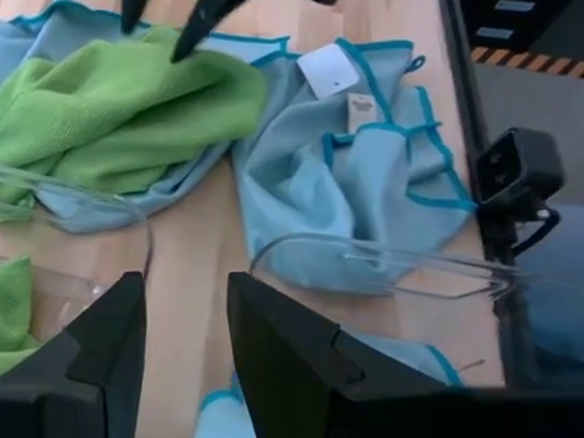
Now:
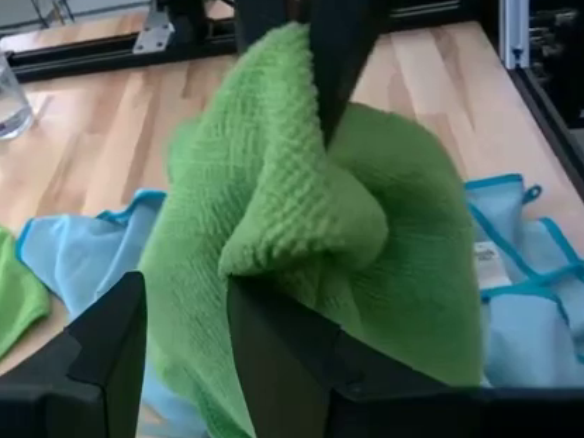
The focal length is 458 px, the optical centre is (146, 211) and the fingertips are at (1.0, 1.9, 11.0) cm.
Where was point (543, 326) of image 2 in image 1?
[391, 157]
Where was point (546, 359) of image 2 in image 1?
[383, 182]
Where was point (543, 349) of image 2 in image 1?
[384, 175]
